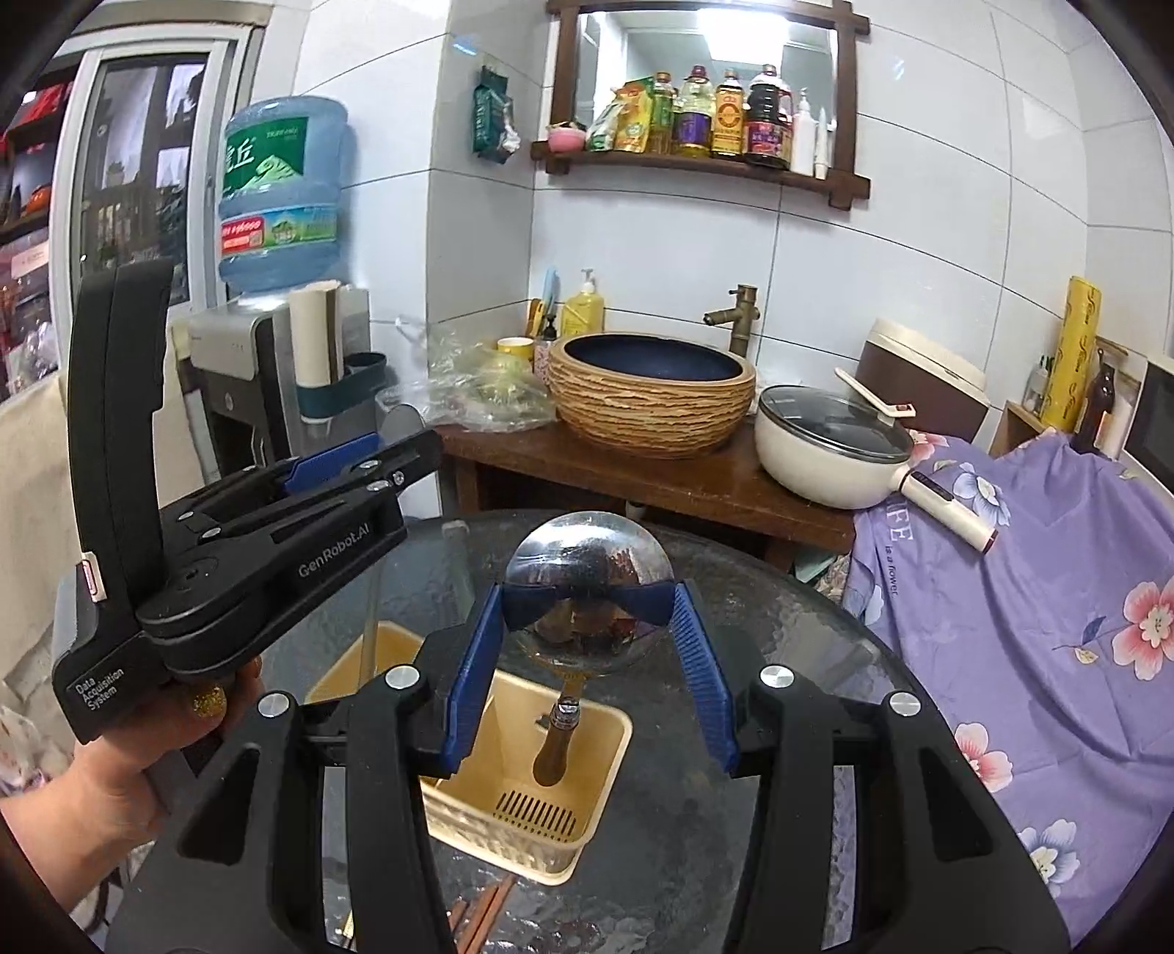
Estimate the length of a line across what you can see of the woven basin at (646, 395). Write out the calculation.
True size ≈ 34.2 cm
Edge pixels: (548, 379), (746, 412)
Size in pixels = sqrt((746 - 548)^2 + (412 - 379)^2) = 201 px
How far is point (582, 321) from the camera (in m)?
1.009
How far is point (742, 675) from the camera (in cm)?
8.0
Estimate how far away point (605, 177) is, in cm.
90.7
